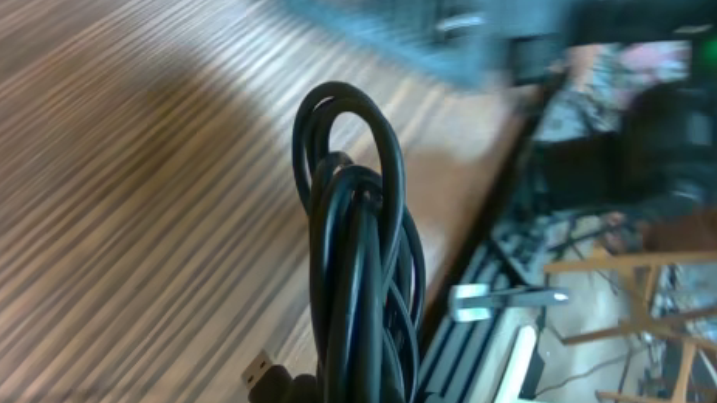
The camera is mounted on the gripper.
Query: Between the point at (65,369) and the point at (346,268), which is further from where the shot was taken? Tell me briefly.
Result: That's the point at (65,369).
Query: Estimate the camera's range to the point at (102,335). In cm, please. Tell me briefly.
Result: That's 22.2 cm.
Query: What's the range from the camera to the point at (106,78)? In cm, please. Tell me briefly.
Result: Close to 23.8 cm.
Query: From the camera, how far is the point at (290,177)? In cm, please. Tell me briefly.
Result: Estimated at 30.0 cm.
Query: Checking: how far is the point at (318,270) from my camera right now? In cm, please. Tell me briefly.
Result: 9.1 cm, roughly.
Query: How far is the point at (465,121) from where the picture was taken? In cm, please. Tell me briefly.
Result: I'd say 42.5 cm.
